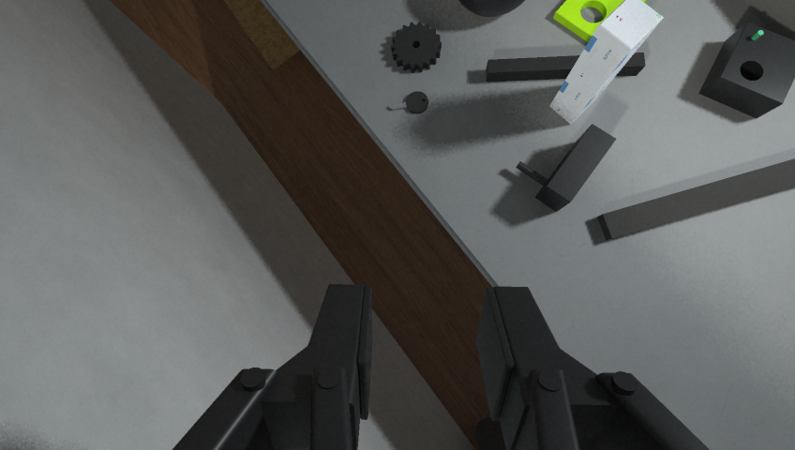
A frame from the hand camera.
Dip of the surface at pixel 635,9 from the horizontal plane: 0°
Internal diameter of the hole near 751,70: 2 cm
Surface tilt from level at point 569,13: 1°
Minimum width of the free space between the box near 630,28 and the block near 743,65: 10 cm
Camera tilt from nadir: 11°
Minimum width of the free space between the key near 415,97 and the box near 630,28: 12 cm
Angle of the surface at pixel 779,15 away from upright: 0°
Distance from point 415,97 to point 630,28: 20 cm
